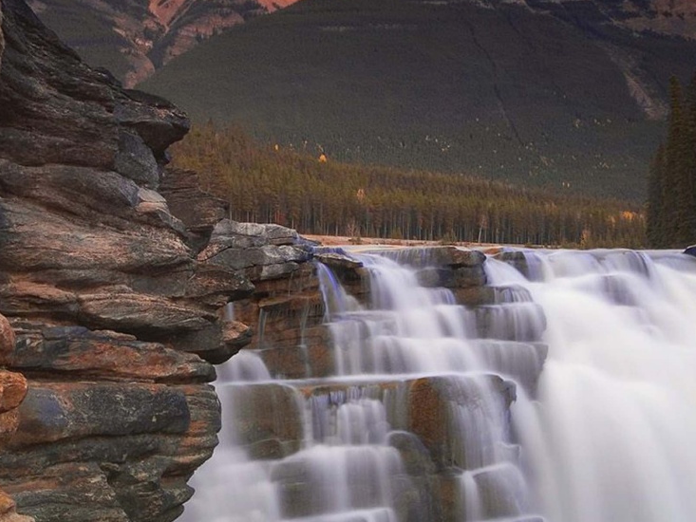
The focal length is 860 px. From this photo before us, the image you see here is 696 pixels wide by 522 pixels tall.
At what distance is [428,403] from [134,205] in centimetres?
801

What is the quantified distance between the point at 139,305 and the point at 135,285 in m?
0.69

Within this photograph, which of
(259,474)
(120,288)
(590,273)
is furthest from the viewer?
(590,273)

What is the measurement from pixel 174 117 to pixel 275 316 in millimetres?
7359

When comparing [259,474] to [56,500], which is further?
[259,474]

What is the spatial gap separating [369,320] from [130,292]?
11.0 metres

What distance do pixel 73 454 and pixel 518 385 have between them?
14.1 meters

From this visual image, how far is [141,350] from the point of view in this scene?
14.5 meters

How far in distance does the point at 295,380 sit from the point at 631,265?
17473mm

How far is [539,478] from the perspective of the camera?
22.0m

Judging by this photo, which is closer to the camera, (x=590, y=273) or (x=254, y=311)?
(x=254, y=311)

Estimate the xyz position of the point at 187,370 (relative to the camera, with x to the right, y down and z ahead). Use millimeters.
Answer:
(-2790, 1913, 15151)

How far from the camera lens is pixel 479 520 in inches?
762

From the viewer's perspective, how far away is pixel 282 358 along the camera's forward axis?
22.8m

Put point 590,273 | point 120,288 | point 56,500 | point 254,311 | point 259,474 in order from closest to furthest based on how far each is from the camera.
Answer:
point 56,500 → point 120,288 → point 259,474 → point 254,311 → point 590,273

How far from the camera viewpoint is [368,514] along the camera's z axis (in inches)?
723

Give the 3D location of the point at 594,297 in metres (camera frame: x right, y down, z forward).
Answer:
(8.92, 1.32, 30.56)

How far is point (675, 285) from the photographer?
106ft

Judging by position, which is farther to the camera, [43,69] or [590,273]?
[590,273]

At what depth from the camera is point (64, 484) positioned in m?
12.4

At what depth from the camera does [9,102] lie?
1520 cm

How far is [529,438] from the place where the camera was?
22450mm

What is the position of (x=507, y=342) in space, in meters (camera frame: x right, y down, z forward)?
(4.82, 2.45, 25.72)
